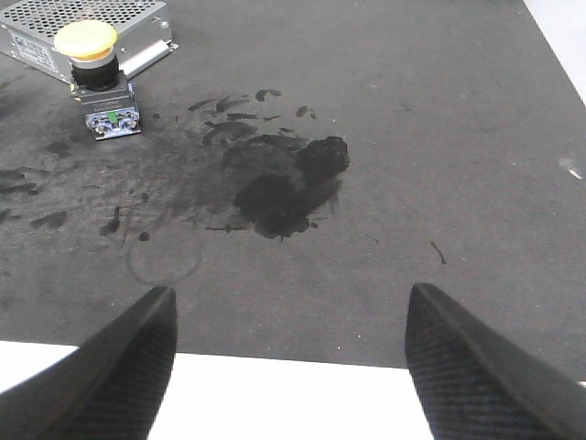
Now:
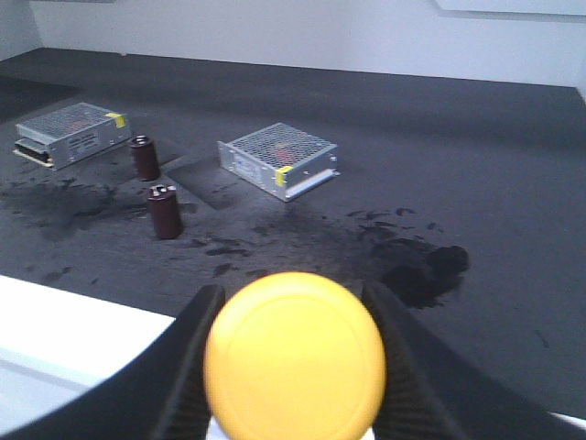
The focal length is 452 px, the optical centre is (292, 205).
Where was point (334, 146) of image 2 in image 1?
[162, 4]
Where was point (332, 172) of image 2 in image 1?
[167, 46]
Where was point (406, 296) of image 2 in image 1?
[268, 220]
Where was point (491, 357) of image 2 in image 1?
[377, 291]
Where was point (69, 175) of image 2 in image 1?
out of view
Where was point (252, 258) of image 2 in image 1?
[43, 197]
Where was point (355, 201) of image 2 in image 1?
[201, 86]
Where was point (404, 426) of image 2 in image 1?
on the gripper
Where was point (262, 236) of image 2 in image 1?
[60, 158]
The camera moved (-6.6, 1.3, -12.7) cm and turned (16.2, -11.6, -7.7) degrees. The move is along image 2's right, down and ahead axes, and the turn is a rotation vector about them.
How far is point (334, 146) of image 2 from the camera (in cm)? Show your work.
In image 1: (162, 4)
Lens distortion: small
Without the rotation = (162, 4) rotated by (-16.2, 11.6, 7.7) degrees = (280, 139)
Shift in x = 280 - 334 = -54 px
Pixels from centre = 280 - 292 = -12 px
Depth = (focal length × move right - pixels from centre × move ahead) / shift = (452 × (-6.6) - (-12) × (-12.7)) / (-54) = (-2983.2 - 152.4) / (-54) = -3135.6 / (-54) = 58.1 cm
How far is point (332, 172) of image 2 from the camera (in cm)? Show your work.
In image 1: (167, 46)
Lens distortion: small
Without the rotation = (167, 46) rotated by (-16.2, 11.6, 7.7) degrees = (278, 175)
Shift in x = 278 - 332 = -54 px
Pixels from centre = 278 - 292 = -14 px
Depth = (focal length × move right - pixels from centre × move ahead) / shift = (452 × (-6.6) - (-14) × (-12.7)) / (-54) = (-2983.2 - 177.8) / (-54) = -3161 / (-54) = 58.5 cm
